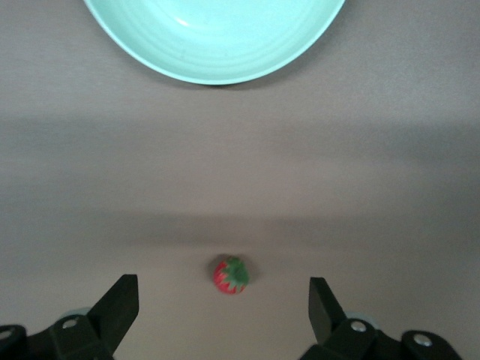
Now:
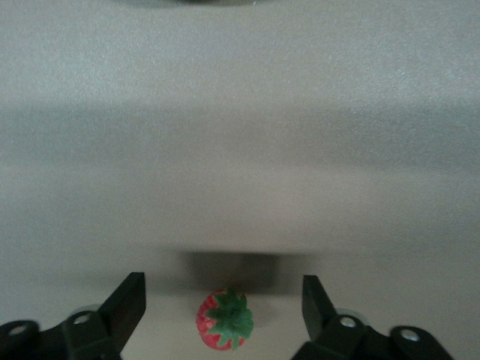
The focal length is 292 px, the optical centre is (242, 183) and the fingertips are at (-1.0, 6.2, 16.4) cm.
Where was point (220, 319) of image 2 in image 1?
[229, 273]
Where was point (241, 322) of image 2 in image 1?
[242, 276]
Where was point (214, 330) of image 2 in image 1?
[225, 280]
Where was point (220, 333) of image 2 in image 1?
[229, 282]
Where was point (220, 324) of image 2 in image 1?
[229, 276]
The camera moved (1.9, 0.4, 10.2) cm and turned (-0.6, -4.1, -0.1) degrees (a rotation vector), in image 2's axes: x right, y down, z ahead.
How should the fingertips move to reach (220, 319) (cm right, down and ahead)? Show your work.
Match in image 1: (229, 273)
Lens distortion: small
Corrected for the turn = (229, 273) rotated by (0.6, 4.1, 0.1) degrees = (250, 270)
Disparity in y = 270 - 319 = -49 px
Pixels from centre = 270 - 183 = 87 px
Depth = (focal length · move down - pixels from centre · move ahead) / disparity = (292 · 0.4 - 87 · 10.2) / (-49) = (116.8 - 887.4) / (-49) = -770.6 / (-49) = 15.7 cm
Right of the camera = (x - centre x) · depth / focal length = (220 - 242) · 15.7 / 292 = -1.2 cm
Down from the camera = (y - centre y) · depth / focal length = (319 - 183) · 15.7 / 292 = 7.3 cm
From the fingertips = (right, down, depth) - fingertips = (-1.2, 7.3, 15.7) - (-1.0, 6.2, 16.4) = (-0.2, 1.1, -0.7) cm
Is that point where the fingertips would close? maybe
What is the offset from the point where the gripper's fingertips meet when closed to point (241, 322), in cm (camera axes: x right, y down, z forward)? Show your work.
Match in image 1: (242, 276)
Lens distortion: small
Corrected for the turn = (242, 276) rotated by (0.6, 4.1, 0.1) degrees = (263, 273)
Disparity in y = 273 - 322 = -49 px
Pixels from centre = 273 - 183 = 90 px
Depth = (focal length · move down - pixels from centre · move ahead) / disparity = (292 · 0.4 - 90 · 10.2) / (-49) = (116.8 - 918) / (-49) = -801.2 / (-49) = 16.4 cm
Right of the camera = (x - centre x) · depth / focal length = (241 - 242) · 16.4 / 292 = -0.1 cm
Down from the camera = (y - centre y) · depth / focal length = (322 - 183) · 16.4 / 292 = 7.8 cm
From the fingertips = (right, down, depth) - fingertips = (-0.1, 7.8, 16.4) - (-1.0, 6.2, 16.4) = (0.9, 1.6, 0.0) cm
Is that point where the fingertips would close? maybe
